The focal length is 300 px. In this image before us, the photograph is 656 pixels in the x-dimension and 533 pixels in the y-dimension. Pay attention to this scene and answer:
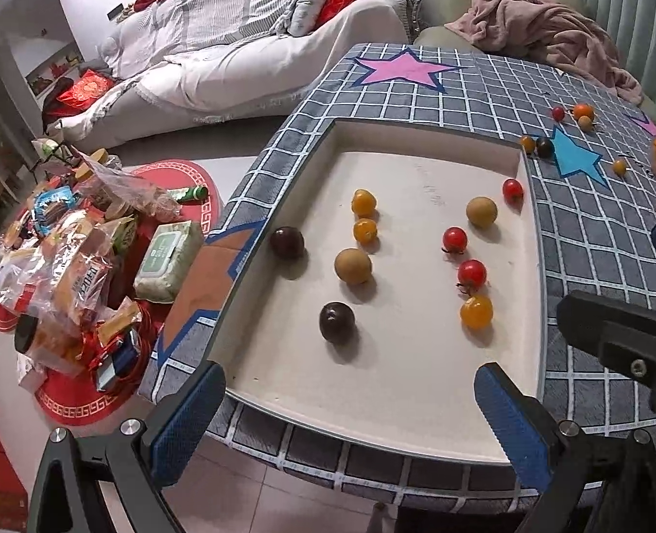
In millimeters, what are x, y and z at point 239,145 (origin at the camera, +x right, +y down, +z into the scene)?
(-439, -593, 1349)

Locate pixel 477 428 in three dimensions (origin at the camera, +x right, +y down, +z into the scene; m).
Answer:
(0.095, 0.104, 0.155)

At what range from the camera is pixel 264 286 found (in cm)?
23.6

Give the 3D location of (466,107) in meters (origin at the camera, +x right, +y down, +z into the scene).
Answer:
(0.194, -0.232, 0.354)

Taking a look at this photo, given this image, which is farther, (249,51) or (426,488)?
(249,51)

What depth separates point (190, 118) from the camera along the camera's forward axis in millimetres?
1276

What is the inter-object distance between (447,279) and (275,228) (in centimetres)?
14.2

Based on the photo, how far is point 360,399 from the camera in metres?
0.18

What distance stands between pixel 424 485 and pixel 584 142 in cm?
47.6

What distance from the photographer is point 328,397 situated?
185 mm

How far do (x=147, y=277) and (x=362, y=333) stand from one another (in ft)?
1.39

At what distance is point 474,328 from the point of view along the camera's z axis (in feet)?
0.60

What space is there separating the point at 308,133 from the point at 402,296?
0.25 m

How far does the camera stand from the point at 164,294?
452 mm

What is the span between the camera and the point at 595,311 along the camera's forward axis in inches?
2.45

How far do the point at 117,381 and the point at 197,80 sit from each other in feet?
4.19

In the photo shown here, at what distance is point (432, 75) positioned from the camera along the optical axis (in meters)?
0.43

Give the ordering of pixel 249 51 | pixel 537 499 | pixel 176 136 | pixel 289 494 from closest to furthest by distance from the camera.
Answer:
pixel 537 499
pixel 289 494
pixel 249 51
pixel 176 136

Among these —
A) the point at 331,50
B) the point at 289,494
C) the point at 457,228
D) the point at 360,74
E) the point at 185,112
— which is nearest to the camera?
the point at 457,228

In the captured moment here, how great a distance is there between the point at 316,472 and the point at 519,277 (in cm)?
20.8

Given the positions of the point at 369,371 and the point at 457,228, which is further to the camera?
the point at 457,228

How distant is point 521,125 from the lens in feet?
1.05
